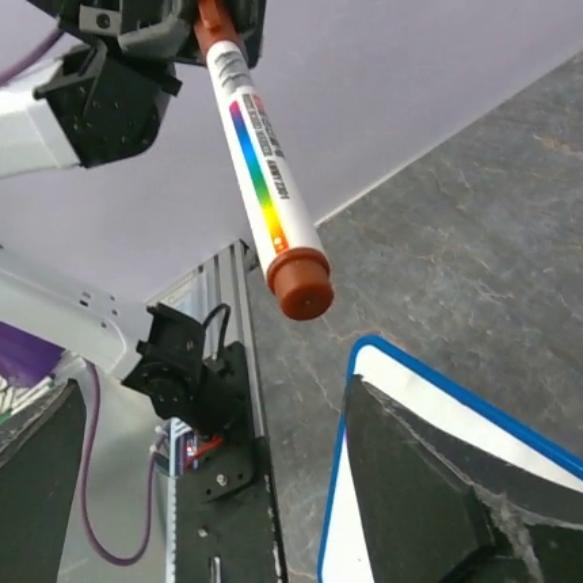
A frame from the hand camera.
The side of the gripper that the marker is on is the right.
